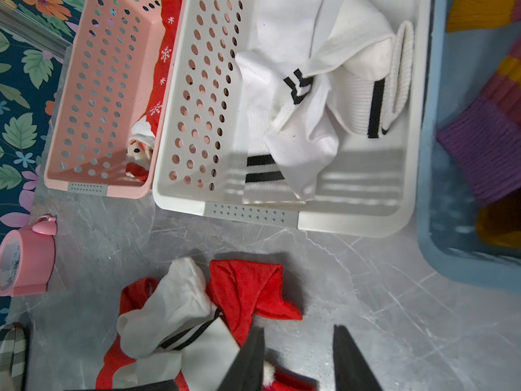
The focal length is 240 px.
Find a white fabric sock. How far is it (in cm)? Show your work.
Pixel: (179, 303)
Opposite edges: (119, 334), (204, 280)
Apparent size = sqrt((204 - 119)^2 + (334 - 280)^2) = 101 px
Physical size: about 11.2 cm
Depth = focal length * physical size / apparent size = 240 * 11.2 / 101 = 26.6 cm
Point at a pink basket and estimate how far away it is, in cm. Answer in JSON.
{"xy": [120, 32], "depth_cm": 34.9}
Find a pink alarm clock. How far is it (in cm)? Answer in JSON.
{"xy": [25, 259], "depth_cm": 39.4}
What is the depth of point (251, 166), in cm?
26.4
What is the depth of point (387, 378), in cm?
18.9
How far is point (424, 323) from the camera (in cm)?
18.4
